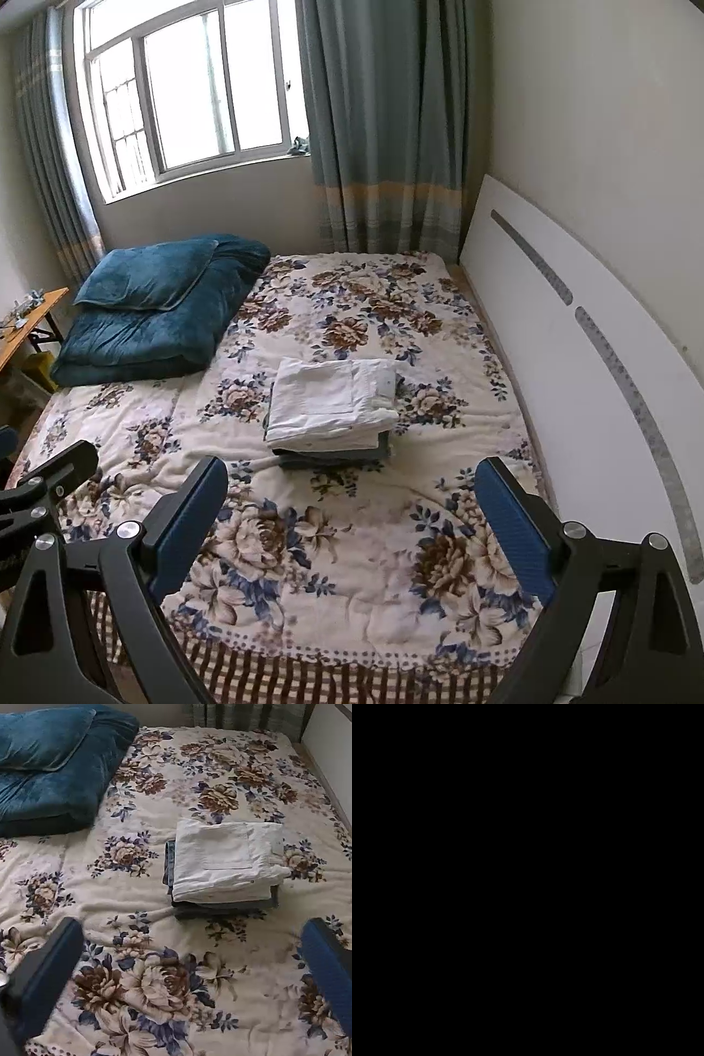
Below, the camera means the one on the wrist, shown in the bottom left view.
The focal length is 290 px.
Input: Guess how far the folded white pants located at (229, 859) is from the lens.
[A] 1196 millimetres [B] 2058 millimetres [C] 695 millimetres
Output: [C]
Input: To pick up the folded white pants located at (229, 859), how wide is it across?
[A] 262 millimetres [B] 187 millimetres [C] 133 millimetres
Output: [A]
Input: Please compute the straight-line distance between the floral bedspread located at (141, 980) and the folded white pants located at (229, 859).
[A] 145 millimetres [B] 228 millimetres [C] 358 millimetres
Output: [C]
